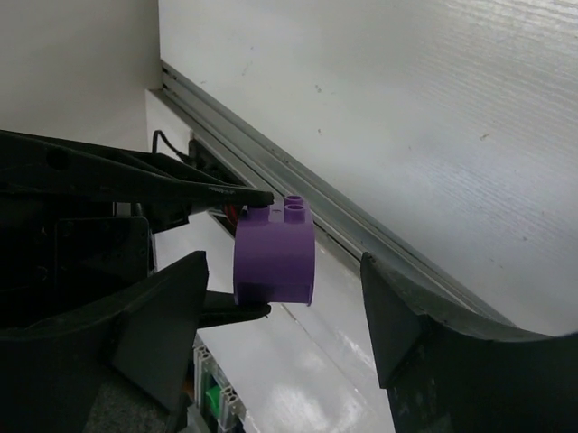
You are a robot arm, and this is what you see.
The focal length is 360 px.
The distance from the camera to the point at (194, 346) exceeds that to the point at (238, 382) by 112 millimetres.
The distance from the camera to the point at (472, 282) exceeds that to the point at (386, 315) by 165 millimetres.
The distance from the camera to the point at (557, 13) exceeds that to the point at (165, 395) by 87 millimetres.
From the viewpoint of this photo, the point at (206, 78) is 505 millimetres away.
